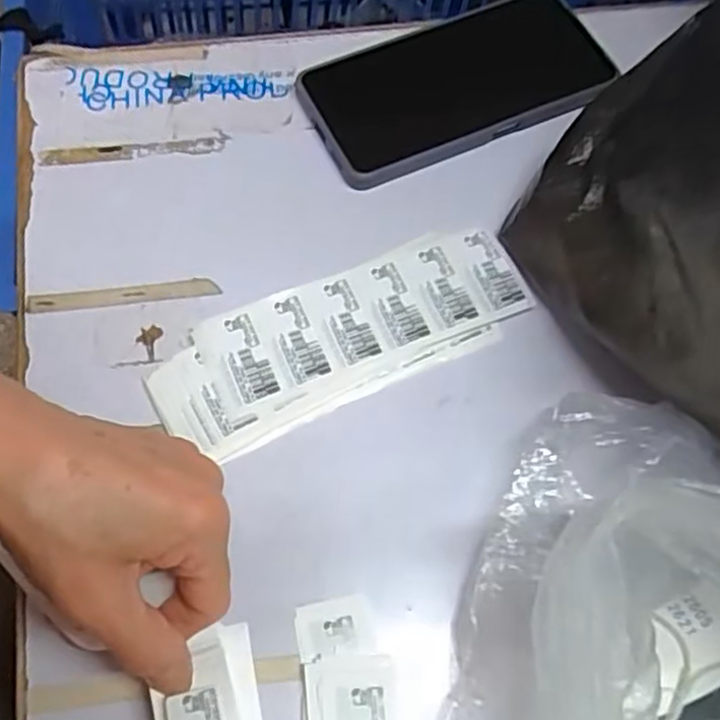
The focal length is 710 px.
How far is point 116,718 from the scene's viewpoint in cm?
26.9

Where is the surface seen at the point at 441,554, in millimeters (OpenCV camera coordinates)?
(34, 85, 310)

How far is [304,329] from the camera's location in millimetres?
333

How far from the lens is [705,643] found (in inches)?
11.50

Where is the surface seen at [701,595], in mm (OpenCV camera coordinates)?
(136, 95, 298)

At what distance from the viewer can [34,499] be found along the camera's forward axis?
0.704 ft

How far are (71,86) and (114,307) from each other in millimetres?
137

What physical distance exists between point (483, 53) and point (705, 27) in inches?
5.70

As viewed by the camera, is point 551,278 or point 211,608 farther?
point 551,278

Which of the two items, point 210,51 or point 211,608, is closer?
point 211,608

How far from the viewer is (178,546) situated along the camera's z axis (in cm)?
23.1

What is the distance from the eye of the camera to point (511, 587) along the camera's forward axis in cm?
28.7

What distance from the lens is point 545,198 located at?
345mm

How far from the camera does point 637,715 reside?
9.19 inches

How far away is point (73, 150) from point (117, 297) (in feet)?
0.296

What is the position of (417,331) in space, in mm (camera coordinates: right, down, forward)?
(26, -13, 338)

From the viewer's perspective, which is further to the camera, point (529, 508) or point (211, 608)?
point (529, 508)

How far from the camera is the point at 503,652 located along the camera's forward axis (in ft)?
0.918

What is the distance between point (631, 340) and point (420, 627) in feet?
0.476

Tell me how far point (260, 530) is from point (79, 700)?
0.320 ft

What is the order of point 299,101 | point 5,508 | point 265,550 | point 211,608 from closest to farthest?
point 5,508 → point 211,608 → point 265,550 → point 299,101

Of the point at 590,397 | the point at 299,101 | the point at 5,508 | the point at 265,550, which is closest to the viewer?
the point at 5,508

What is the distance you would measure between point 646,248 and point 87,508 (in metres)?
0.234
